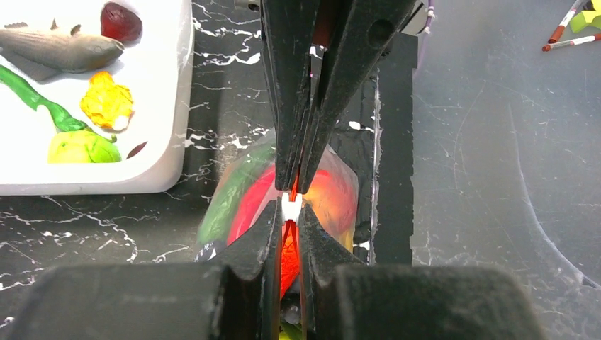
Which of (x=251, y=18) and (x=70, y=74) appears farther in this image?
(x=251, y=18)

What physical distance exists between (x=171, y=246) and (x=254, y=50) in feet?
0.98

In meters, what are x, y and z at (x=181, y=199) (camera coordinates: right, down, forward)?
(-0.140, 0.032, 0.376)

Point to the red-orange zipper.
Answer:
(286, 248)

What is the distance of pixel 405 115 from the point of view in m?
0.45

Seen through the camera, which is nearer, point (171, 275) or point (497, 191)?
point (171, 275)

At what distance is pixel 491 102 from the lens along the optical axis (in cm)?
47.2

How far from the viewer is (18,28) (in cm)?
39.6

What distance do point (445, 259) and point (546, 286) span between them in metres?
0.14

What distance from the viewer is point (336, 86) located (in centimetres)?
11.3

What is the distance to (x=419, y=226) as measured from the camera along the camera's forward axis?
1.304ft

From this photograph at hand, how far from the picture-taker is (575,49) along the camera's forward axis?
0.52 m

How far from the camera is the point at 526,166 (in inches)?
17.48

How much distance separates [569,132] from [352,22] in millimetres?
554

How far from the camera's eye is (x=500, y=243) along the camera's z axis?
0.40 metres

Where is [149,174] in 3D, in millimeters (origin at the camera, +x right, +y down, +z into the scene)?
(-118, 1, 246)

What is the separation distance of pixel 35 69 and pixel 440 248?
0.57m

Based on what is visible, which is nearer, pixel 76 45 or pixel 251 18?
pixel 76 45
